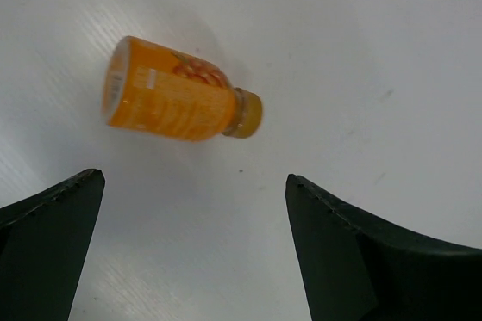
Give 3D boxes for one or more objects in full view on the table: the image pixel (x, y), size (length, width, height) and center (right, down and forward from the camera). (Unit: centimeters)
1. orange plastic bottle: [149, 87]; [11.8, 5.7, 7.4]; [-4.0, -4.5, 24.7] cm

